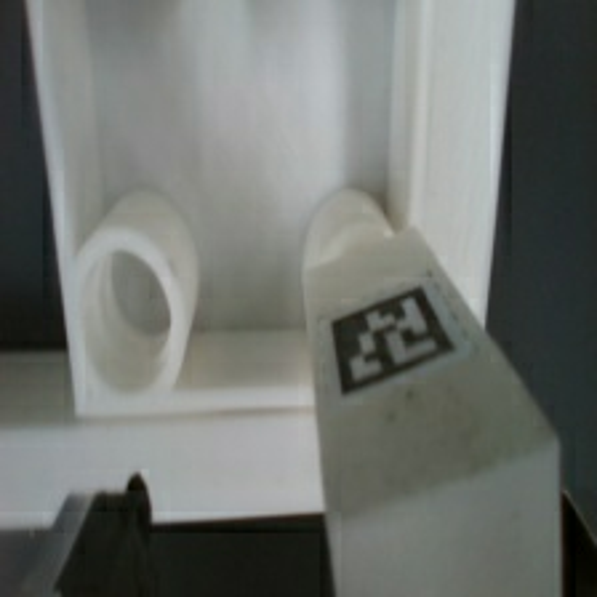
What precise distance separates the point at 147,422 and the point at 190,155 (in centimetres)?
4.8

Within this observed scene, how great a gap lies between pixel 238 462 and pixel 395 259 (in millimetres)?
61

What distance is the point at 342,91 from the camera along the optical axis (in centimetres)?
13.5

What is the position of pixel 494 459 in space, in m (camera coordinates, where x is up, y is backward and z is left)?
(-0.013, -0.057, -0.026)

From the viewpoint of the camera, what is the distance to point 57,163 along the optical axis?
107 millimetres

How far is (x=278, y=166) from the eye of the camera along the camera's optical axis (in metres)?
0.137

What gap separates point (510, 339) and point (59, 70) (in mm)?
157

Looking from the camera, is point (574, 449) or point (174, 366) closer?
point (174, 366)

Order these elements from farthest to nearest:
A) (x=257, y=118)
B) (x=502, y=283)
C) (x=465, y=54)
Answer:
(x=502, y=283), (x=257, y=118), (x=465, y=54)

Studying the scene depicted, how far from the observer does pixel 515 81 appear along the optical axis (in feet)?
0.464

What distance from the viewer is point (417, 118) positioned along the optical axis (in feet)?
0.370

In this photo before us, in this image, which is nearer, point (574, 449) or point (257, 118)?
point (257, 118)

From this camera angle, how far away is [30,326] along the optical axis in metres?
0.146

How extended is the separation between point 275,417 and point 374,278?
45 mm

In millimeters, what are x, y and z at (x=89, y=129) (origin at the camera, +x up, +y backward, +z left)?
(27, -125, 63)

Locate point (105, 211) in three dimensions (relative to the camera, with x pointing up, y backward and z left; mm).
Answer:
(14, -133, 62)

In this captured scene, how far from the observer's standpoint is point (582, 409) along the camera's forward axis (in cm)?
17.0

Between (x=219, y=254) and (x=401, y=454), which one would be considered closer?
(x=401, y=454)

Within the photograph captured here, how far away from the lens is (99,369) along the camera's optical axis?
0.397ft

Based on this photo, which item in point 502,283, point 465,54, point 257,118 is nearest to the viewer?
point 465,54

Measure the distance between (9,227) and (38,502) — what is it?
5.2cm

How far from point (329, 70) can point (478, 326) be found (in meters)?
0.075

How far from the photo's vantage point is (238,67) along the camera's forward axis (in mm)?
131
